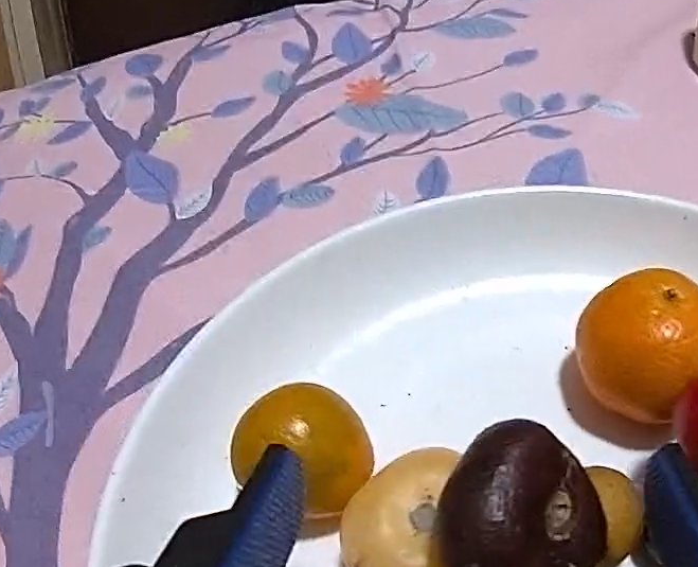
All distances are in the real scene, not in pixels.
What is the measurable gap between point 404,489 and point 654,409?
2.98 inches

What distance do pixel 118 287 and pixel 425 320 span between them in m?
0.135

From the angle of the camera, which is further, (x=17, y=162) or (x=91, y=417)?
(x=17, y=162)

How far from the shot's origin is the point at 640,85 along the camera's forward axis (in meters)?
0.337

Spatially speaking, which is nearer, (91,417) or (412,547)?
(412,547)

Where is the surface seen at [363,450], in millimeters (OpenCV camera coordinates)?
(3, 44, 169)

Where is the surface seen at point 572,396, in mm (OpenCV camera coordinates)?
(70, 36, 194)

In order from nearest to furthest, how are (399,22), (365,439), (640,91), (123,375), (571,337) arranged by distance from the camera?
(365,439)
(571,337)
(123,375)
(640,91)
(399,22)

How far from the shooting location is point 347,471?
0.533 ft

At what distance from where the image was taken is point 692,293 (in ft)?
0.549

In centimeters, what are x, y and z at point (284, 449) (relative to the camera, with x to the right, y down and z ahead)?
(-1.3, 3.1, 11.8)

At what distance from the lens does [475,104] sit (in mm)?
334

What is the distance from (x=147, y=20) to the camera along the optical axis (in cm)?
107.5

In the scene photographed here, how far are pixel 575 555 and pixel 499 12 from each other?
0.386 meters

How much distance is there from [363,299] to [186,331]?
0.242ft

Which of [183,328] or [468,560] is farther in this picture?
[183,328]

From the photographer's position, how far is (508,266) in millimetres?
223

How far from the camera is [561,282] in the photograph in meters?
0.220

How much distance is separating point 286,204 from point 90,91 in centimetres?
21.3

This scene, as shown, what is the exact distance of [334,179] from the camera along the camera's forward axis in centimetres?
30.5

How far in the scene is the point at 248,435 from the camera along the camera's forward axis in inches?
6.37

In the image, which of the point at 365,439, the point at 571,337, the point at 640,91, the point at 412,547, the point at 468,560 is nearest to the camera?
the point at 468,560

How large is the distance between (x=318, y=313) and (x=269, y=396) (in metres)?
0.049
